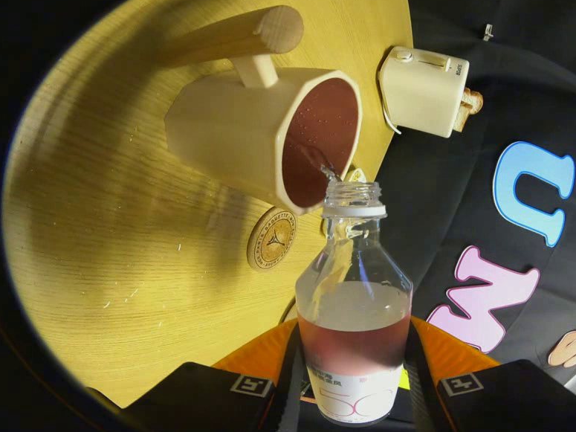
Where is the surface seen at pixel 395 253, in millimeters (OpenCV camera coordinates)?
(289, 121, 613)

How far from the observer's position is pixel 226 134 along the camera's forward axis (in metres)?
0.092

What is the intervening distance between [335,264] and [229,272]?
16.2cm

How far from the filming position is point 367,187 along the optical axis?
0.099 m

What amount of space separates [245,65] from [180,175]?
110 mm

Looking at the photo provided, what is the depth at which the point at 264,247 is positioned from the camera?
0.872ft

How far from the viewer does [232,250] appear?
234 mm

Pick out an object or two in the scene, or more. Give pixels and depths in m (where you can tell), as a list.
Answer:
- bottle [353,298]: 0.094 m
- table [123,253]
- cup [264,138]: 0.080 m
- cream toaster [424,90]: 0.318 m
- round coaster [271,239]: 0.273 m

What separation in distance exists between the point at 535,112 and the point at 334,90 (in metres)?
0.892

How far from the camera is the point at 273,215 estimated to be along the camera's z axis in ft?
0.871

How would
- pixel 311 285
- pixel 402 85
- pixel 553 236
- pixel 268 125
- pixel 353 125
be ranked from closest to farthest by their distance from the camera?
1. pixel 268 125
2. pixel 311 285
3. pixel 353 125
4. pixel 402 85
5. pixel 553 236

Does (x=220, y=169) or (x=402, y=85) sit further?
(x=402, y=85)

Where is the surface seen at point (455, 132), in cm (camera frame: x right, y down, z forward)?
(47.6, -29.5, 55.5)

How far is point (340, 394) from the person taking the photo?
0.321ft

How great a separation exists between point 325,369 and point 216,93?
162 mm

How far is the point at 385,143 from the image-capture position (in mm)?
583

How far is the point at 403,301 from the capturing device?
0.308ft

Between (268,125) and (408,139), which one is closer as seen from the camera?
(268,125)
